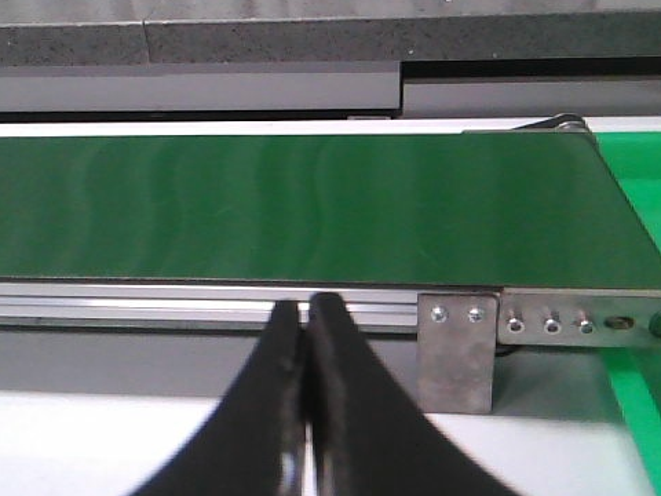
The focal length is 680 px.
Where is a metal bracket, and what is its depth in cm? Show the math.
Position in the image: (457, 320)
Edges: (419, 352), (495, 352)
Apparent span = 495 − 419 = 76 px
Real span ≈ 3.3 cm
Depth = focal length × real span / apparent span = 680 × 3.3 / 76 = 29.5 cm
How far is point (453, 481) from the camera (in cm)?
6.4
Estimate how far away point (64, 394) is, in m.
0.342
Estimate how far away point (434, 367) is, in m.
0.306
